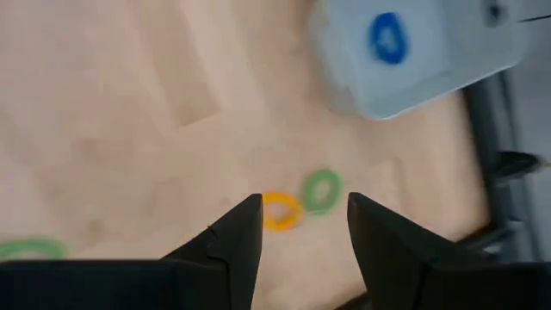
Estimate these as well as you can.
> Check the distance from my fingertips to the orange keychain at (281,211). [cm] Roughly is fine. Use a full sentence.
The gap from the gripper tips to the orange keychain at (281,211) is around 22 cm.
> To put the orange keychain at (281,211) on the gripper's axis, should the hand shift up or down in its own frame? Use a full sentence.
In the end effector's frame, the vertical direction toward the orange keychain at (281,211) is down.
